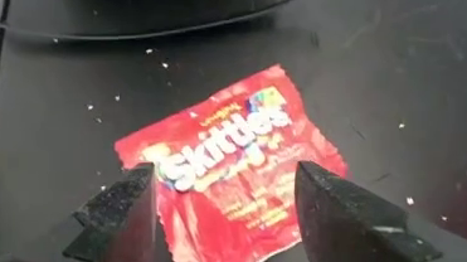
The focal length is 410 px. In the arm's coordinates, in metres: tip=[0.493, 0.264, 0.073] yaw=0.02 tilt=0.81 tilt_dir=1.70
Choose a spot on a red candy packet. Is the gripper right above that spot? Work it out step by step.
Red candy packet: at (227, 173)
Going straight down, the gripper lands at: (231, 225)
Error right in the image ≈ -0.001 m
Error up in the image ≈ 0.022 m
Image right, in the arm's axes = (cos(yaw), sin(yaw)) = (cos(0.02), sin(0.02)) = (1.000, 0.020)
Image up, in the arm's axes = (-sin(yaw), cos(yaw)) = (-0.020, 1.000)
Move = error right × image right + error up × image up = -0.001 × (1.000, 0.020) + 0.022 × (-0.020, 1.000) = (-0.001, 0.022) m
Goal = tip + move = (0.493, 0.264) + (-0.001, 0.022) = (0.492, 0.286) m
Distance to move = √((-0.001)² + 0.022²) = 0.022 m
Lined up (within 0.02 m)? 0.022 ≥ 0.02, so no
